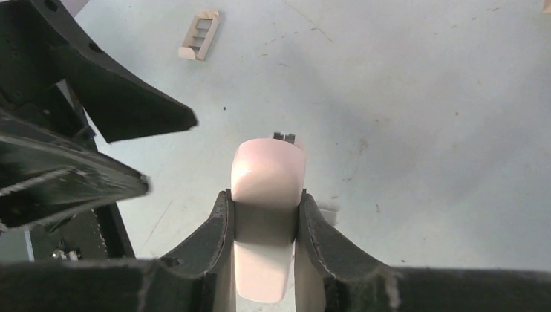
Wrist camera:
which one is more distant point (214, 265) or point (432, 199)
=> Point (432, 199).
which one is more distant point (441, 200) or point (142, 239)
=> Point (142, 239).
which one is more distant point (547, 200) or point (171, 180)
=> Point (171, 180).
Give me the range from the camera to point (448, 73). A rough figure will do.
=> 266 mm.
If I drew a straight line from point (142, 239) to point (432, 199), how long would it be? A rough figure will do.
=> 299 mm.
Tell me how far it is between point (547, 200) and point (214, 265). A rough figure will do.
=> 247 mm.
